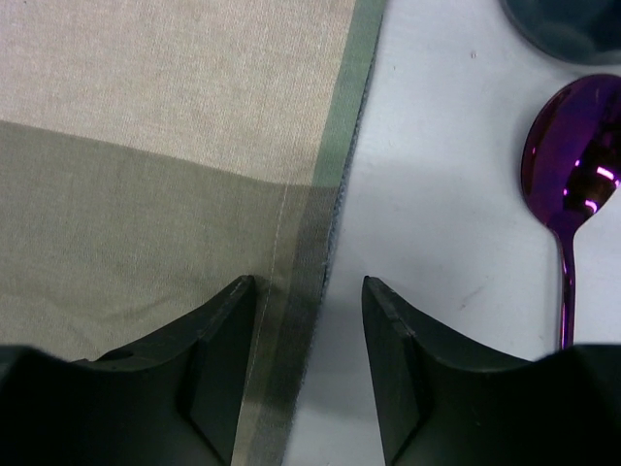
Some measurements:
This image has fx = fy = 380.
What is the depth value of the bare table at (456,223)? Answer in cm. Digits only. 14.8
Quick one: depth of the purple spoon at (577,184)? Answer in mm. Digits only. 131
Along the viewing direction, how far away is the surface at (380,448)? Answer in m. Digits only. 0.153
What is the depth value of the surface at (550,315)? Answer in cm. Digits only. 14.8
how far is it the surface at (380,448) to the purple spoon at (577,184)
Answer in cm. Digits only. 12.4
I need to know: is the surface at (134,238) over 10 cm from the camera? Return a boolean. true
